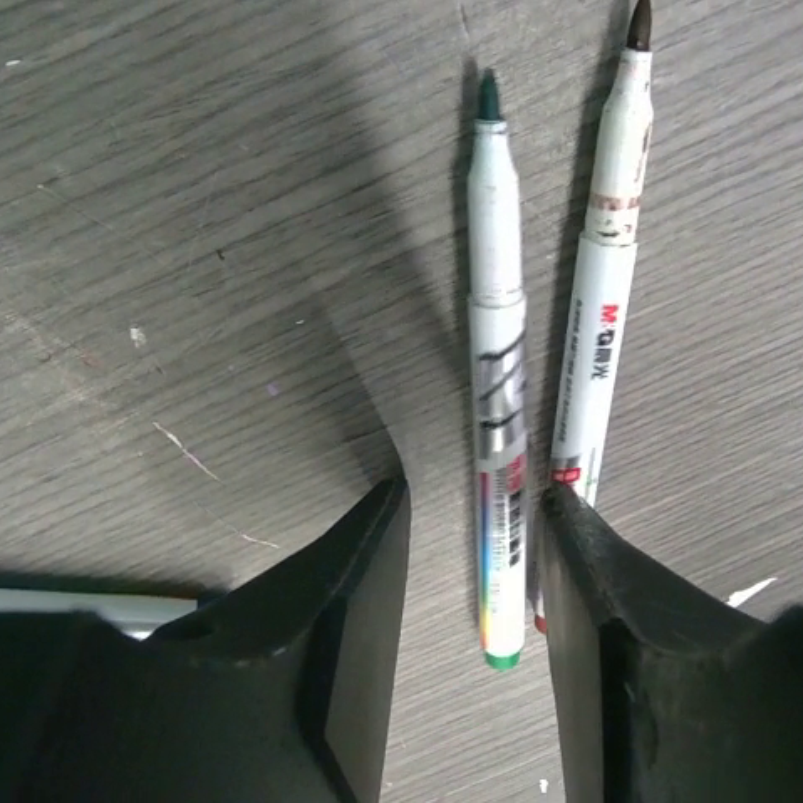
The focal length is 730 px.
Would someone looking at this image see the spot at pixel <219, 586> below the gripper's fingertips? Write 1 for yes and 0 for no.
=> 1
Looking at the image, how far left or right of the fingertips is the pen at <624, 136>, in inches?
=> right: 1.0 inches
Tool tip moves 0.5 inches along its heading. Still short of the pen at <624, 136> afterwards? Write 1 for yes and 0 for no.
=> 1
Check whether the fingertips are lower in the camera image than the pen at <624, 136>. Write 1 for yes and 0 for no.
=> 1
